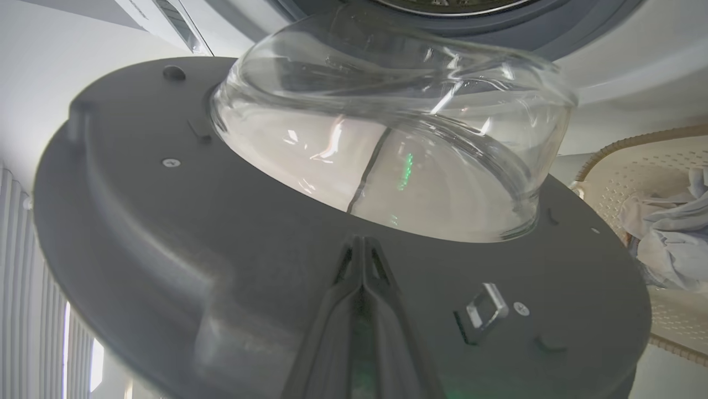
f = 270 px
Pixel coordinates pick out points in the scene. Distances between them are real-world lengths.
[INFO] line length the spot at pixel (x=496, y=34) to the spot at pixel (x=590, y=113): 7.0 inches
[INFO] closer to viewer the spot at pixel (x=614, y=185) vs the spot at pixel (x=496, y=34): the spot at pixel (x=496, y=34)
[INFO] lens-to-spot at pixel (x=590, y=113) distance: 14.2 inches
